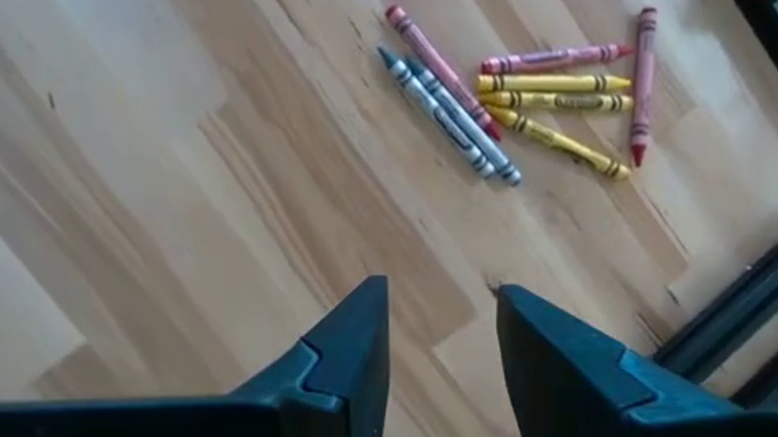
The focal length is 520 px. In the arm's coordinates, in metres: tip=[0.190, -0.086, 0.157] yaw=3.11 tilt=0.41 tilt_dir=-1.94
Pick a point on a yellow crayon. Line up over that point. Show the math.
Yellow crayon: pixel (607, 165)
Going straight down, the gripper lands at: (383, 257)
Error right in the picture ~ 0.127 m
Error up in the picture ~ 0.051 m
Picture right, in the arm's axes = (cos(yaw), sin(yaw)) = (cos(3.11), sin(3.11)) = (-1.000, 0.032)
Picture up, in the arm's axes = (-sin(yaw), cos(yaw)) = (-0.032, -1.000)
Move = error right * picture right + error up * picture up = 0.127 * (-1.000, 0.032) + 0.051 * (-0.032, -1.000) = (-0.129, -0.047) m
New position = tip + move = (0.190, -0.086) + (-0.129, -0.047) = (0.061, -0.133) m
Distance to move = sqrt((-0.129)**2 + (-0.047)**2) = 0.137 m
Lined up to begin with (within 0.02 m)? 0.137 >= 0.02, so no
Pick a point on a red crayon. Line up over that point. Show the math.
Red crayon: pixel (407, 29)
Going straight down, the gripper lands at: (383, 257)
Error right in the picture ~ 0.012 m
Error up in the picture ~ 0.121 m
Picture right, in the arm's axes = (cos(yaw), sin(yaw)) = (cos(3.11), sin(3.11)) = (-1.000, 0.032)
Picture up, in the arm's axes = (-sin(yaw), cos(yaw)) = (-0.032, -1.000)
Move = error right * picture right + error up * picture up = 0.012 * (-1.000, 0.032) + 0.121 * (-0.032, -1.000) = (-0.016, -0.121) m
New position = tip + move = (0.190, -0.086) + (-0.016, -0.121) = (0.174, -0.207) m
Distance to move = sqrt((-0.016)**2 + (-0.121)**2) = 0.122 m
Lined up to begin with (within 0.02 m)? 0.122 >= 0.02, so no
